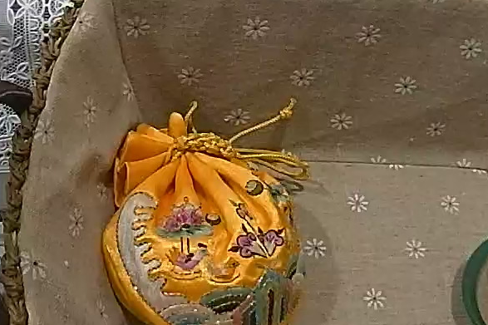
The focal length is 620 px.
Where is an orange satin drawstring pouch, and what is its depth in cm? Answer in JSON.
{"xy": [201, 243], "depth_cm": 19.2}
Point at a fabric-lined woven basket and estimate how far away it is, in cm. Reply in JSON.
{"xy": [460, 112], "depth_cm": 25.6}
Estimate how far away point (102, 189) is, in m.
0.201
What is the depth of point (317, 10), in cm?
22.3
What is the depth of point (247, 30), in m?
0.225
